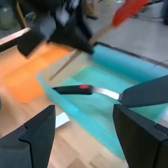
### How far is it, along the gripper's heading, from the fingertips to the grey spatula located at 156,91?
roughly 14.7cm

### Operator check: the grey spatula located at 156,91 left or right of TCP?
right

